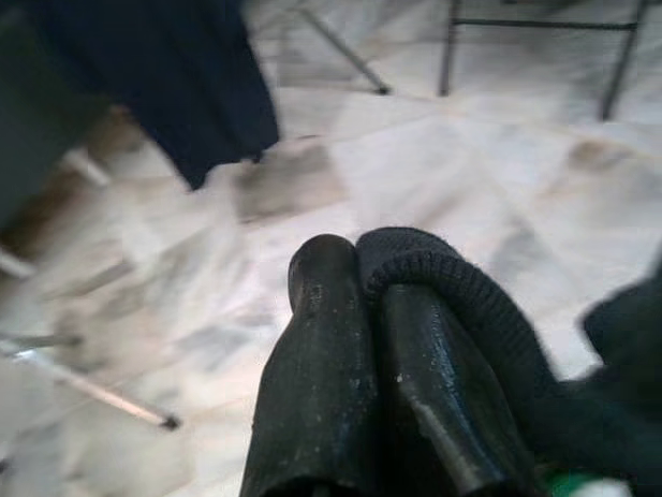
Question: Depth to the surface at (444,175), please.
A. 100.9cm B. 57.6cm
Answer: A

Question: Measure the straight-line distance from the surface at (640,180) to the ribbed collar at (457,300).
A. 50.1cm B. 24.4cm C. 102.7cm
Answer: C

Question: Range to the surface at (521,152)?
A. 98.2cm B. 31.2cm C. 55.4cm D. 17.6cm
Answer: A

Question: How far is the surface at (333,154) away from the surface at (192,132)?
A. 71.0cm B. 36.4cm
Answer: B

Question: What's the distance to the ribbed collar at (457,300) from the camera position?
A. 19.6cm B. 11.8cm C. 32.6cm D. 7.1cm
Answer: D

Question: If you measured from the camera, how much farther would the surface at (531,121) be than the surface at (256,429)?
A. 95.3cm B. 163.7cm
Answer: A

